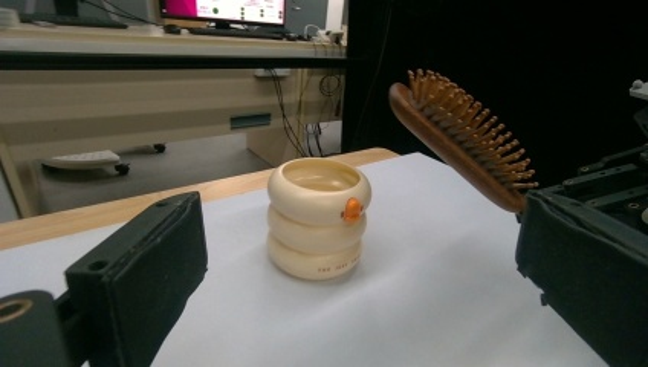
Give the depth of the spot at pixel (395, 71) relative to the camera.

~149.6 cm.

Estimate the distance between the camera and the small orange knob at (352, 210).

~29.6 cm.

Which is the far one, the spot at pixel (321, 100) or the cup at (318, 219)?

The spot at pixel (321, 100).

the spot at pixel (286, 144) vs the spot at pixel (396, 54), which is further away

The spot at pixel (286, 144).

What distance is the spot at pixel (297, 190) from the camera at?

~29.5 cm.

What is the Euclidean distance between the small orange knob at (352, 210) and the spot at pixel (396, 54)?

~133.9 cm.

